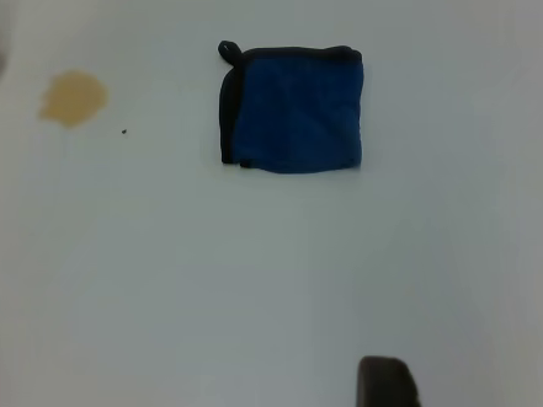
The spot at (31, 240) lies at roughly 0.54 meters from the camera.
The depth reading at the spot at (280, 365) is 0.49 meters.
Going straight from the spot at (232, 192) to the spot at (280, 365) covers 0.14 meters.
